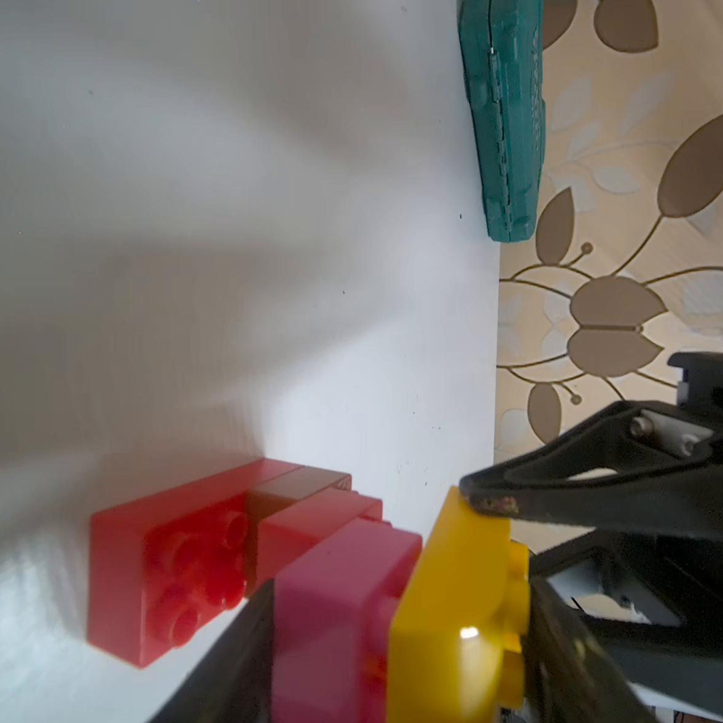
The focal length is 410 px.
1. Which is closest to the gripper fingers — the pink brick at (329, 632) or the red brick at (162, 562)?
the pink brick
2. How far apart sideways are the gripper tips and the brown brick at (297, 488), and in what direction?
left 1.4 in
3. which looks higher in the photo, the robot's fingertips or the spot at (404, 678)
the robot's fingertips
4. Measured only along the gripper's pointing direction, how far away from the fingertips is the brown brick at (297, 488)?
1.5 in
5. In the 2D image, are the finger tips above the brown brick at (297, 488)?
no
